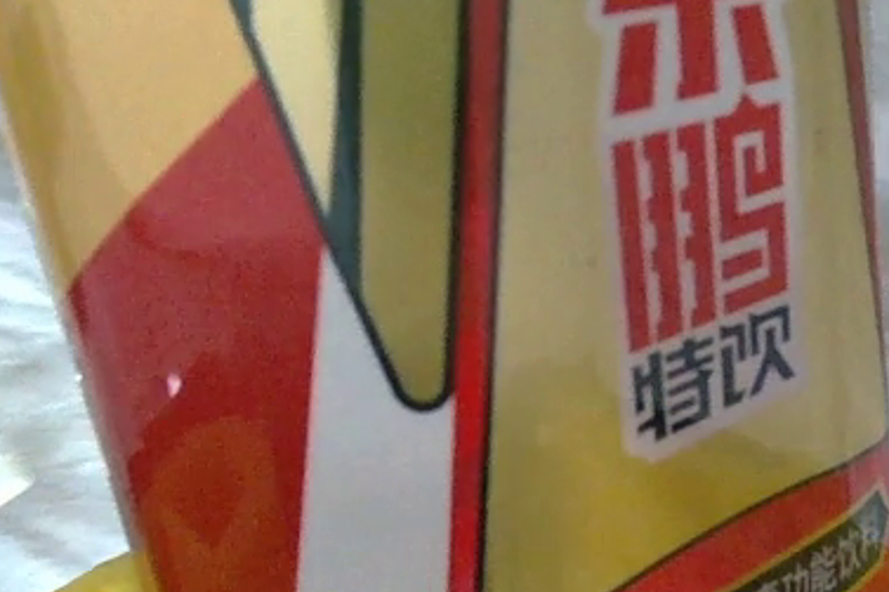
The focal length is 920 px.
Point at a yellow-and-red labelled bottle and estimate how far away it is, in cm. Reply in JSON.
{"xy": [423, 31], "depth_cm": 5.8}
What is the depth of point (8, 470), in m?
0.283
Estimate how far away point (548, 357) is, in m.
0.063
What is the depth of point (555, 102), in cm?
6.2
